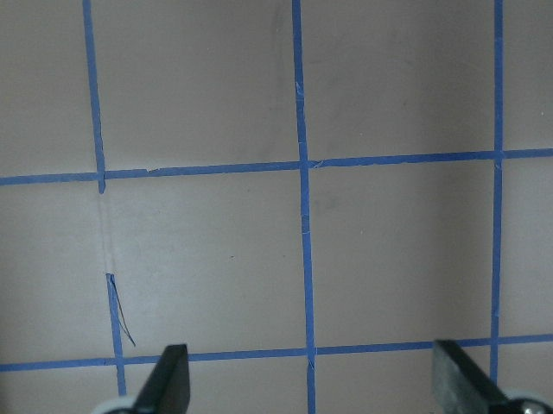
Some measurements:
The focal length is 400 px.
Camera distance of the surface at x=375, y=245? 0.501 m
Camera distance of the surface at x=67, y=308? 0.507 m
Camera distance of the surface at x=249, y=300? 0.508 m
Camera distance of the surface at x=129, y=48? 0.469 m
